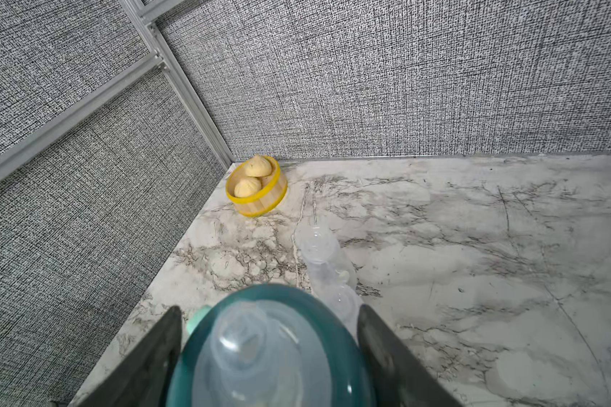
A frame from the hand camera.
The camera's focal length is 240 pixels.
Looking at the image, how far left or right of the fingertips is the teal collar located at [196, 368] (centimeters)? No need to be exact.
Looks like 2 centimeters to the left.
